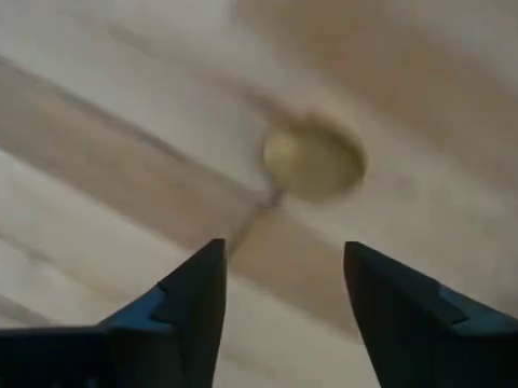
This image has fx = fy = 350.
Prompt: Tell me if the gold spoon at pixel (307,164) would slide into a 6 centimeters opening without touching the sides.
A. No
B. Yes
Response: B. Yes

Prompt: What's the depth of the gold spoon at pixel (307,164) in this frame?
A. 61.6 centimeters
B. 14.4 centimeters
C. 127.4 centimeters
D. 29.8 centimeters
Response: B. 14.4 centimeters

